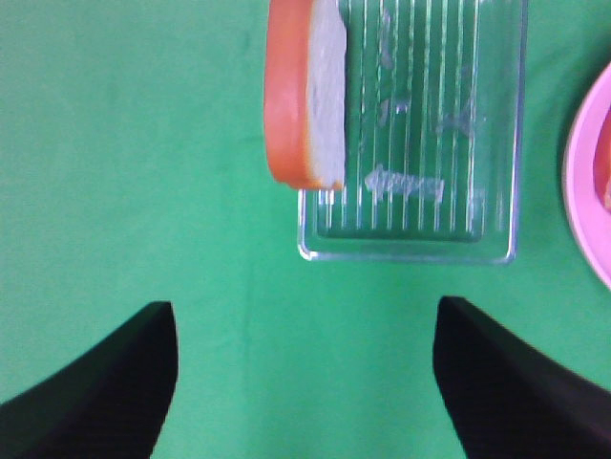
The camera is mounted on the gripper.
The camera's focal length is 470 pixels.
tool tip to the bread slice seen at (306,31)	6 inches
lateral gap from the jaws to the plate seen at (588,217)	Right by 7 inches
remaining end effector advance to the plate seen at (588,217)	7 inches
